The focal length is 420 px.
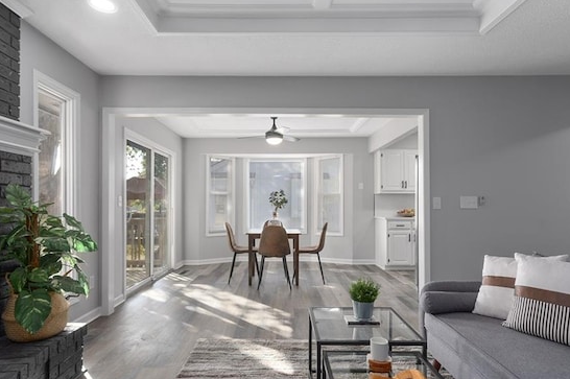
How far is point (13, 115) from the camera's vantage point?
2.71m

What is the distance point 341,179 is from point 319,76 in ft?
12.6

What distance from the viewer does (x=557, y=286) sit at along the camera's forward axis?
7.11 ft

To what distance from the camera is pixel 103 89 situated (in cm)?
424

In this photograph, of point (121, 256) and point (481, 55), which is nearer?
point (481, 55)

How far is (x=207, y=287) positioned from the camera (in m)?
5.57

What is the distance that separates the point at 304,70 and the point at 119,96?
1.89 meters

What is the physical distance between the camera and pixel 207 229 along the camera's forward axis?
7.74 meters

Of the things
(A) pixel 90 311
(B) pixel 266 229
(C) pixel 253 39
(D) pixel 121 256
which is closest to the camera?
(C) pixel 253 39

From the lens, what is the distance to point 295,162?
328 inches

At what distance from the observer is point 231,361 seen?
9.76 feet

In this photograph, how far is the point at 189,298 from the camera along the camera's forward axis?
16.3 feet

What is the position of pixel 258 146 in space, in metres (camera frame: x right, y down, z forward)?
(-0.49, -0.79, 7.75)

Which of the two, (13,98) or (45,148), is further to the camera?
(45,148)

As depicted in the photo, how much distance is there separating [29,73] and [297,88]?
2.34 metres

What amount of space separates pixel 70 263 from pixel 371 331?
6.02ft

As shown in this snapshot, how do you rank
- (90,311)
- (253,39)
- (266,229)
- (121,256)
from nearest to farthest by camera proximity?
(253,39) < (90,311) < (121,256) < (266,229)

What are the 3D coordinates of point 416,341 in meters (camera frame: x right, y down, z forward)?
(0.65, 0.76, 2.13)

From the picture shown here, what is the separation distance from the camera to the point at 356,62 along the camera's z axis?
12.5 feet

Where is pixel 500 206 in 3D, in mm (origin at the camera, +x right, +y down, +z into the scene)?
(2149, 165, 4230)

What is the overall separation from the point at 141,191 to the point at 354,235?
3962mm

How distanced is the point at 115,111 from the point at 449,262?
3.67 metres
